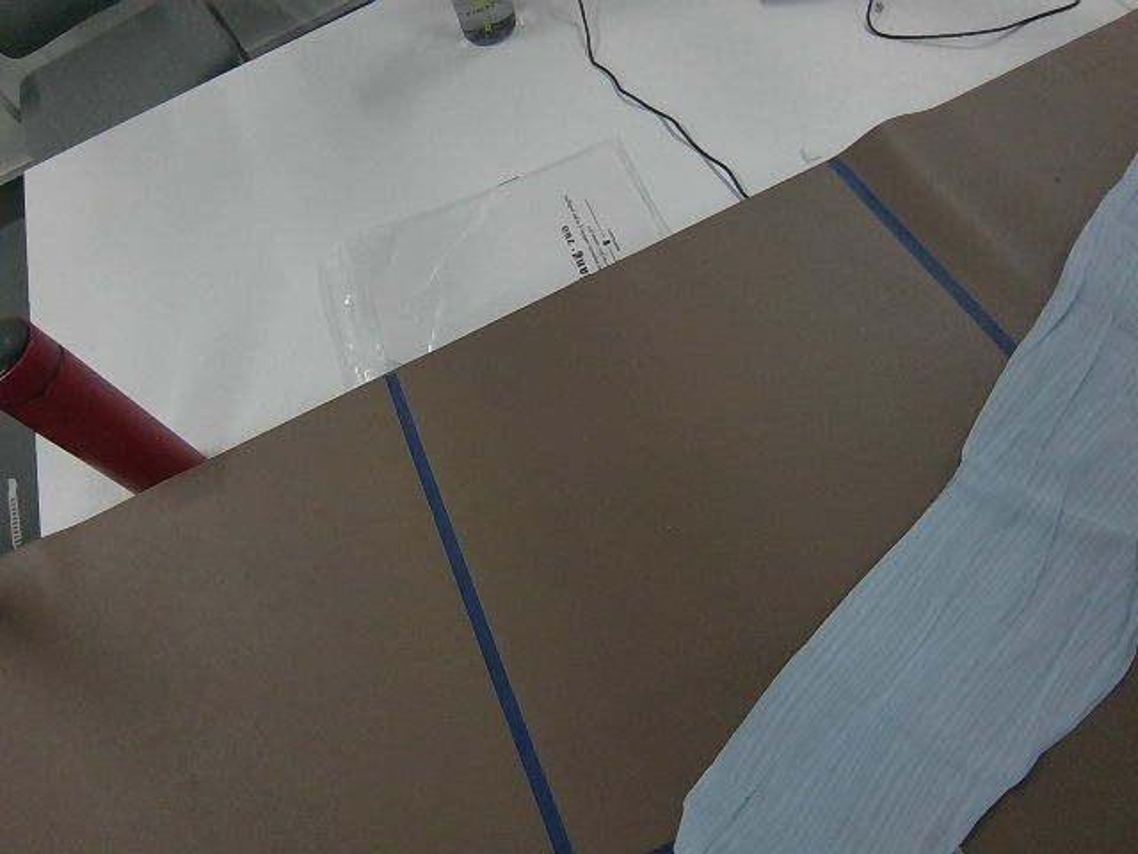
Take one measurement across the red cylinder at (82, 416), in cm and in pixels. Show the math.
Physical size ~ 5.9 cm
Edge pixels: (60, 446), (107, 383)
Size in pixels = sqrt((107 - 60)**2 + (446 - 383)**2) = 79 px
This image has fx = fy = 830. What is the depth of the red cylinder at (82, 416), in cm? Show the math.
Distance = focal length * physical size / size in pixels = 830 * 5.9 / 79 = 62.0 cm
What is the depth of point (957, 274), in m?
0.595
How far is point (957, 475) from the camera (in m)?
0.522
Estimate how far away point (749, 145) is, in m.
0.843
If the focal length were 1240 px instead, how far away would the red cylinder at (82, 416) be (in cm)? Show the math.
Distance = focal length * physical size / size in pixels = 1240 * 5.9 / 79 = 92.6 cm
